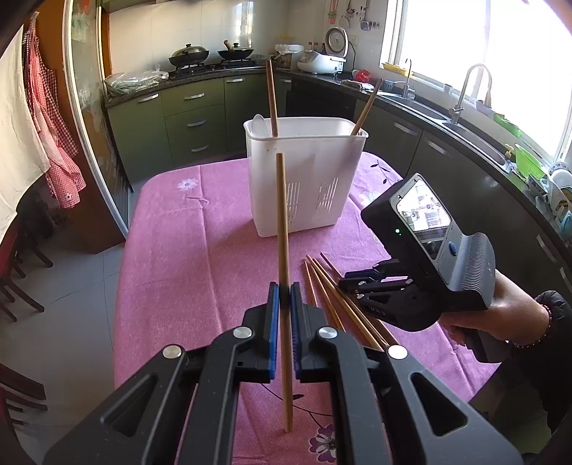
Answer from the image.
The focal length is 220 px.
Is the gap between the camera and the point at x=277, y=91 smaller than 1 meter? no
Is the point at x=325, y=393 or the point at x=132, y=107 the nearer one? the point at x=325, y=393
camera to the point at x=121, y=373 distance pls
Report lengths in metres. 0.168 meters
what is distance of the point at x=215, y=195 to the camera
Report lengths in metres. 0.390 meters
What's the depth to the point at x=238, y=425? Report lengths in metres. 0.158 meters
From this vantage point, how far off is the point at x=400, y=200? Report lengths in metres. 0.146 meters
